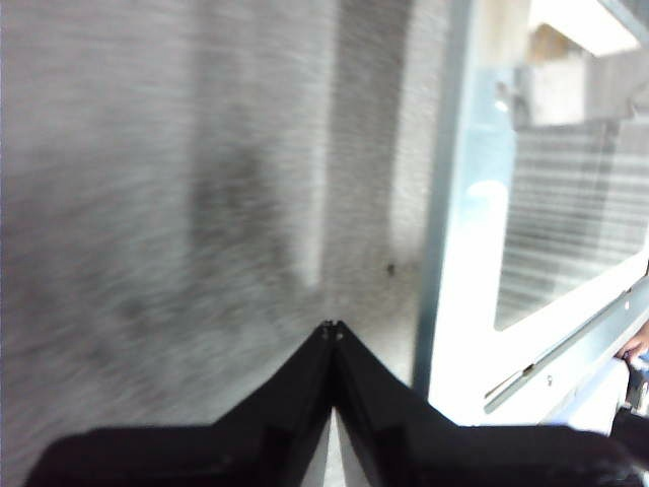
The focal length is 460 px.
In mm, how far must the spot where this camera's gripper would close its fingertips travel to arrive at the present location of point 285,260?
29

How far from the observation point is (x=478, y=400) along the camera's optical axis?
0.651ft

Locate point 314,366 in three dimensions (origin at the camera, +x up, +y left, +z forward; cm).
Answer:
(-2.7, 0.4, 10.1)

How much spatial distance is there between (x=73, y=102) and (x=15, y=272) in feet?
0.107

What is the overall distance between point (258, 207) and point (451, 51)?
0.304 ft

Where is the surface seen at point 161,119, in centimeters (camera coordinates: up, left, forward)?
(2.6, 3.6, 9.8)

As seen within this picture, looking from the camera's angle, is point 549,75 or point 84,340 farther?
point 549,75

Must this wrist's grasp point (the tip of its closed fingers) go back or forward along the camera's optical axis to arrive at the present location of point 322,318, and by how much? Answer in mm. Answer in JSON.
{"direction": "forward", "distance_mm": 19}

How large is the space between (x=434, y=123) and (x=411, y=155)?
0.016m

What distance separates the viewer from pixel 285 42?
0.114m

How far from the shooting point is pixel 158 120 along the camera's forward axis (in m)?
0.097

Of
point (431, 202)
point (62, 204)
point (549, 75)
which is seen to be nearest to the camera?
point (62, 204)

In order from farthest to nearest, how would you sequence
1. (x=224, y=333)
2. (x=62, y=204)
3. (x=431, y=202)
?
1. (x=431, y=202)
2. (x=224, y=333)
3. (x=62, y=204)

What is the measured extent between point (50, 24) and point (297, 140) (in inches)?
2.32

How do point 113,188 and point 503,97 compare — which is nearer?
point 113,188

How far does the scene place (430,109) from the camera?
0.162m

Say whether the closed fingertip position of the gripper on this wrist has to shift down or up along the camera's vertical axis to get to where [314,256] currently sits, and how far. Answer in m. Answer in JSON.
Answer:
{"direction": "up", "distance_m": 0.026}

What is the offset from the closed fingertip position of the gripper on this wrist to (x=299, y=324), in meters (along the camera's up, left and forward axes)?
(0.006, 0.011, 0.012)

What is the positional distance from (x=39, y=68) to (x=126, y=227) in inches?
1.29

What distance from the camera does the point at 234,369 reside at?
4.77 inches

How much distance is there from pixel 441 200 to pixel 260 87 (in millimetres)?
81

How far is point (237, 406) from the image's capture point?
0.278 feet

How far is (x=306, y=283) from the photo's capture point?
0.440 ft

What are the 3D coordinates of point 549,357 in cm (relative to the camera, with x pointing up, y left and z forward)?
(-5.6, -10.7, 22.9)

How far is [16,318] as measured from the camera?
0.278 ft

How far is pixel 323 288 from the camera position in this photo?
140 mm

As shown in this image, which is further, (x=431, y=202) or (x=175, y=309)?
(x=431, y=202)
